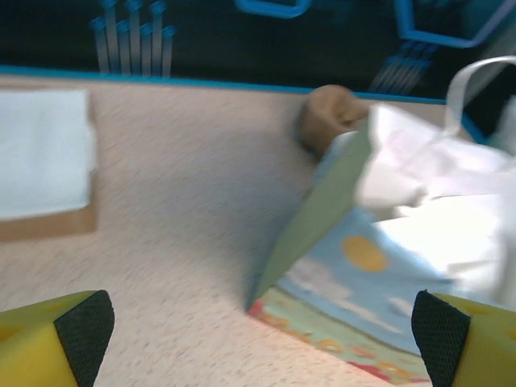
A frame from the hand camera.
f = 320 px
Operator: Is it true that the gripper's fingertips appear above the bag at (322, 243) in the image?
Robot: No.
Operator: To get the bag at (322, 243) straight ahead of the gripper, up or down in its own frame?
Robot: Down.
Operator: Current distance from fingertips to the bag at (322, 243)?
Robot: About 0.135 m.
